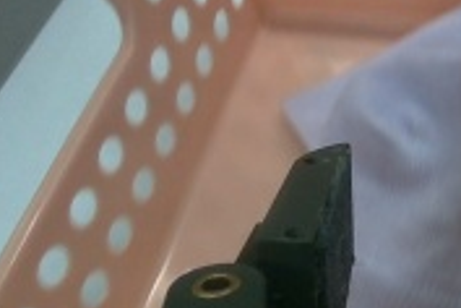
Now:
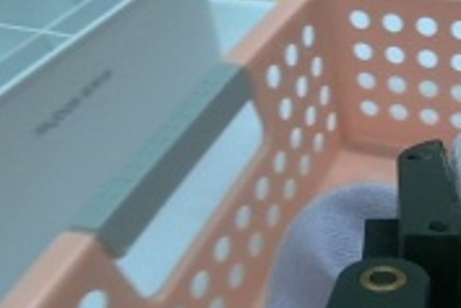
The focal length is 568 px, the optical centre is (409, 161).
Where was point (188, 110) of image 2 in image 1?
out of view
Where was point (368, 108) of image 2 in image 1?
out of view
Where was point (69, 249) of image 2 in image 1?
out of view
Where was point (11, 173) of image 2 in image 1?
out of view
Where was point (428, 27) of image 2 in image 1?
out of view
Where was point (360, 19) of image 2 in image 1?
out of view
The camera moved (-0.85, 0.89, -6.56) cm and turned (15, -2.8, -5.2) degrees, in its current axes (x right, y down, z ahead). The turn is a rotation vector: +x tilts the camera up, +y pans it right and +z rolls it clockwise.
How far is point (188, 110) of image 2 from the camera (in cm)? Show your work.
In image 1: out of view, so can't triangulate
Estimated depth ≈ 18.3 cm
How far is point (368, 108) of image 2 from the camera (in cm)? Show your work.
In image 1: out of view, so can't triangulate
Estimated depth ≈ 27.3 cm
